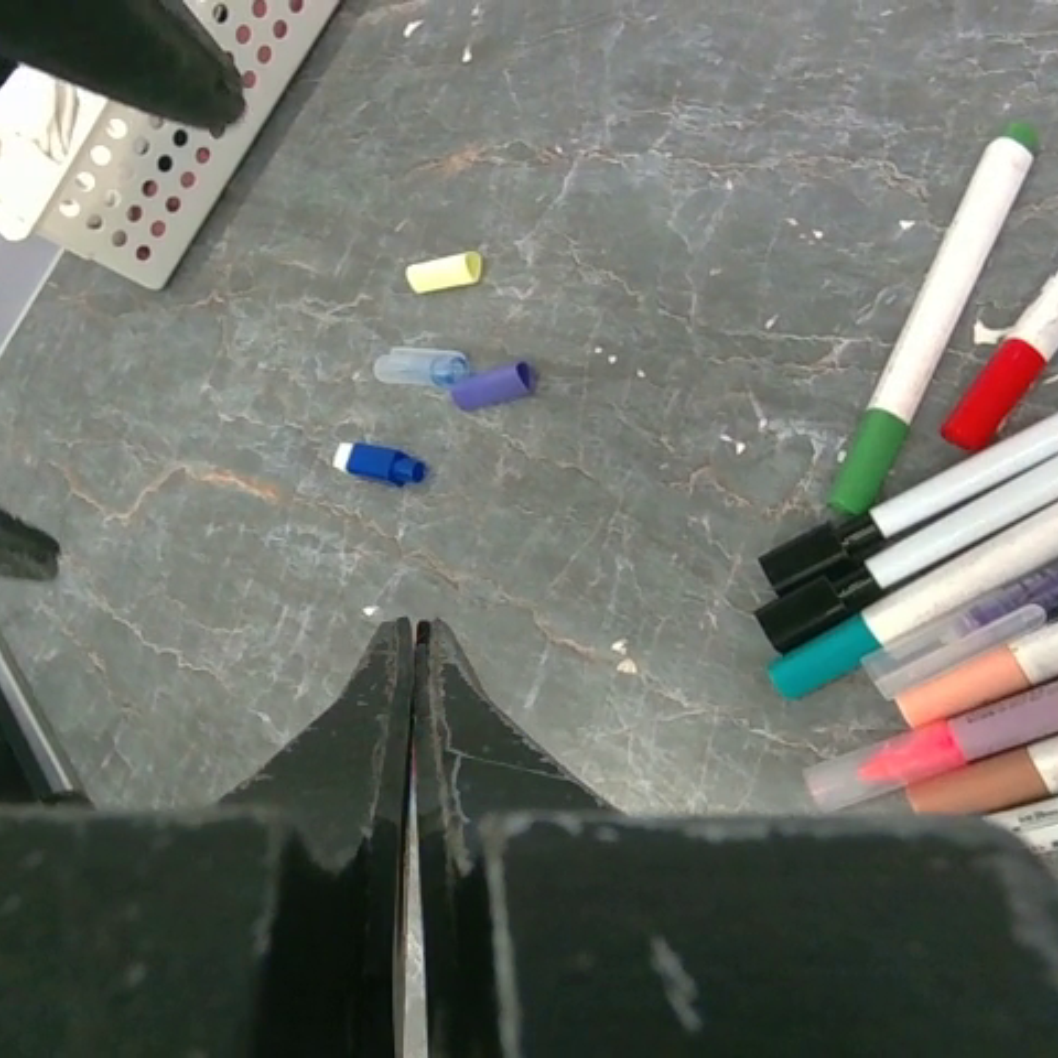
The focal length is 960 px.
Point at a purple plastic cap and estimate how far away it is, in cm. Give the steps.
Location: (503, 384)
Opposite edges: (452, 398), (535, 376)
Span in pixels = √((535 - 452)² + (398 - 376)²) = 86 px
Actual span ≈ 3.3 cm
Depth = focal length · actual span / span in pixels = 960 · 3.3 / 86 = 36.8 cm
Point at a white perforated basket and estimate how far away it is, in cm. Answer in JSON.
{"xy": [139, 186], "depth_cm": 47.8}
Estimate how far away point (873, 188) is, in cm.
30.2
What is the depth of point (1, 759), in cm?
46.7
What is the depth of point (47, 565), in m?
0.137
